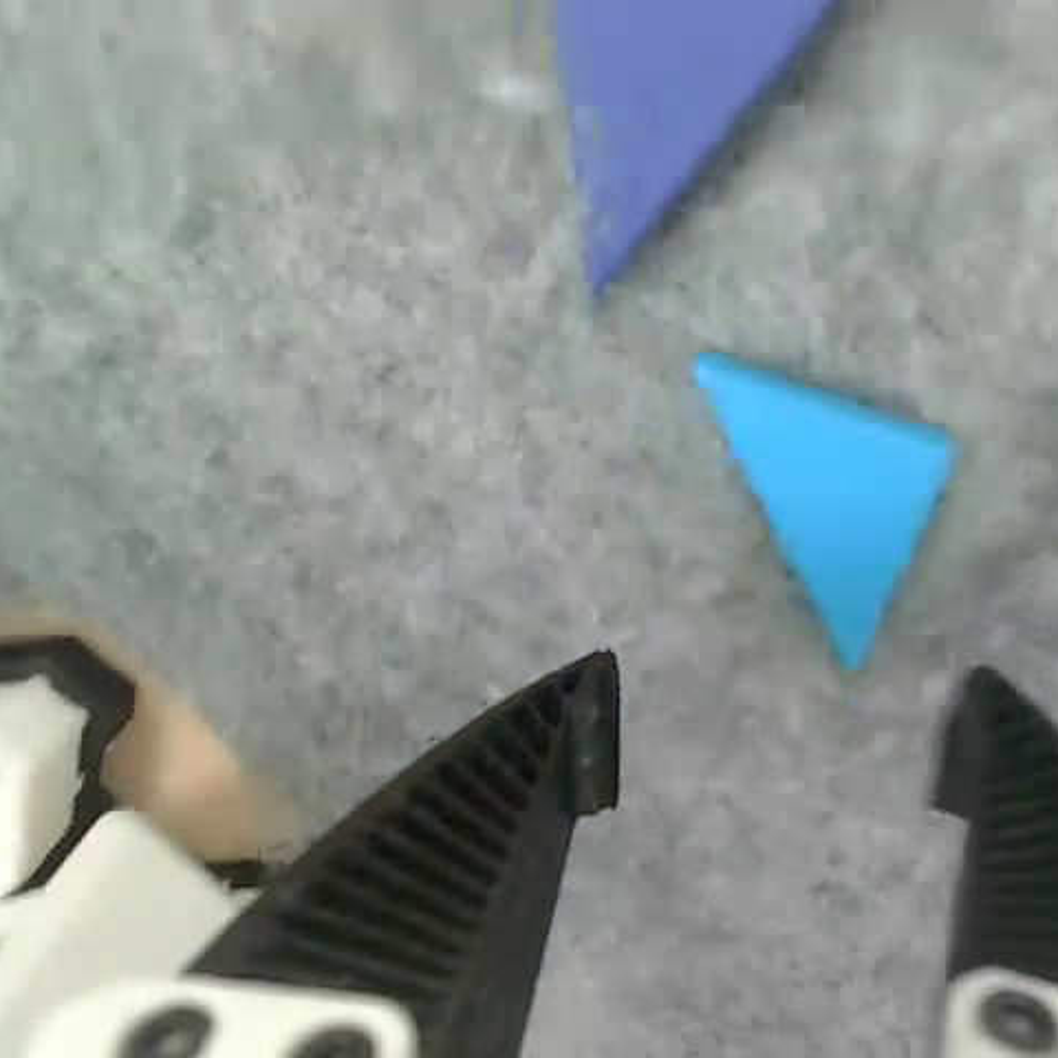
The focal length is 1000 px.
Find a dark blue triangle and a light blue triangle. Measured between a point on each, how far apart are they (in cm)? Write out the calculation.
Dark blue triangle: at (664, 91), depth: about 11.3 cm
Light blue triangle: at (838, 497), depth: about 12.9 cm
Difference in the image plane: about 5.1 cm
Depth difference = 12.9 - 11.3 = 1.6 cm
Distance = sqrt(difference in the image plane^2 + depth difference^2) = sqrt(5.1^2 + 1.6^2) = 5.3 cm
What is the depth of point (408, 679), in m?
0.154
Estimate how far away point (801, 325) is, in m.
0.130
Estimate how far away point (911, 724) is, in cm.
15.7
